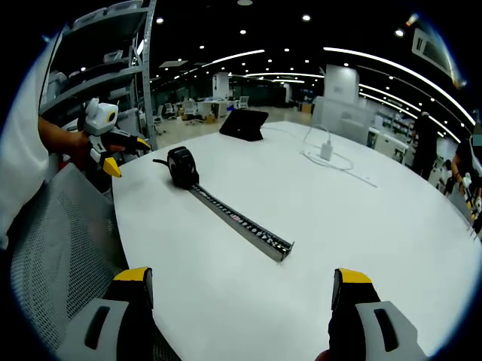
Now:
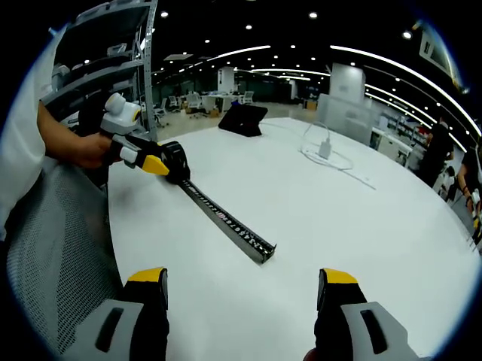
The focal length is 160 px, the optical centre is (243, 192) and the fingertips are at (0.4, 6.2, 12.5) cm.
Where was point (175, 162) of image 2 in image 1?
[183, 167]
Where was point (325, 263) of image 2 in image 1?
[338, 260]
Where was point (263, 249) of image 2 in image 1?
[281, 248]
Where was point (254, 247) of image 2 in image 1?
[273, 246]
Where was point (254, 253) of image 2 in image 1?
[273, 251]
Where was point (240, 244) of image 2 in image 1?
[258, 243]
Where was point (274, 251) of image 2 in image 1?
[291, 249]
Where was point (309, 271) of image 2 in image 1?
[325, 267]
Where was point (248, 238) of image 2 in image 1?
[265, 237]
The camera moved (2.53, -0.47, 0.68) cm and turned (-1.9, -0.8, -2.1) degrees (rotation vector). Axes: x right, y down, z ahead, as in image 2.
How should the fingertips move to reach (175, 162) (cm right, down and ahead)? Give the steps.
Same point in image 1: (183, 167)
Lens distortion: too large to triangulate
Depth by eye ≈ 31.2 cm
Right of the camera ≈ -14.4 cm
Down from the camera ≈ -6.3 cm
Offset = (right, down, depth) − fingertips = (-14.4, -6.3, 31.2) − (0.4, 6.2, 12.5) = (-14.8, -12.5, 18.7) cm
Would closing now pinch that exact spot? no
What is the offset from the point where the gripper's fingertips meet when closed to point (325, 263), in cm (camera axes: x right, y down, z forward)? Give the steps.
Same point in image 1: (338, 260)
Lens distortion: too large to triangulate
Depth by eye ≈ 19.1 cm
Right of the camera ≈ 11.9 cm
Down from the camera ≈ 10.3 cm
Offset = (right, down, depth) − fingertips = (11.9, 10.3, 19.1) − (0.4, 6.2, 12.5) = (11.5, 4.1, 6.6) cm
Would closing now pinch that exact spot? no
